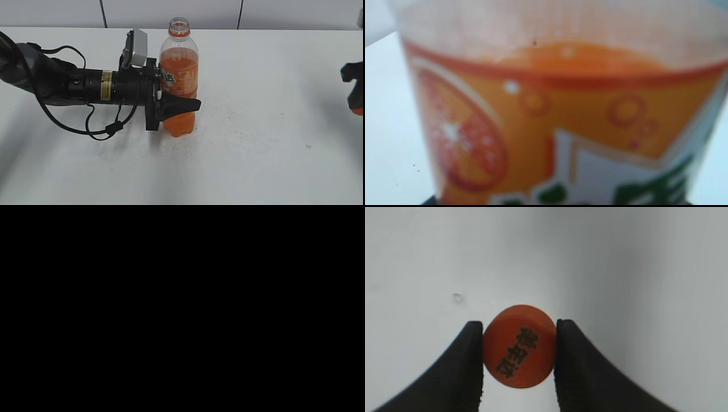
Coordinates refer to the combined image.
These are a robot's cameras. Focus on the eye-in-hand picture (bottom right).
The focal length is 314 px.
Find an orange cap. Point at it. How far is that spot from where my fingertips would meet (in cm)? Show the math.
Where the fingertips would meet: pixel (520, 345), depth: about 12.1 cm
Orange cap: pixel (519, 354), depth: about 11.4 cm
Ahead = object depth - fingertip depth = 11.4 - 12.1 = -0.7 cm
Right of the fingertips: about 0.0 cm
Down from the fingertips: about 0.2 cm
Distance = sqrt(ahead^2 + right^2 + down^2) = sqrt((-0.7)^2 + 0.0^2 + 0.2^2) = 0.7 cm
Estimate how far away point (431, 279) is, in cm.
23.4
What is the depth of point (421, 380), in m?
0.080
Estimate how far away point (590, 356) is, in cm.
9.1
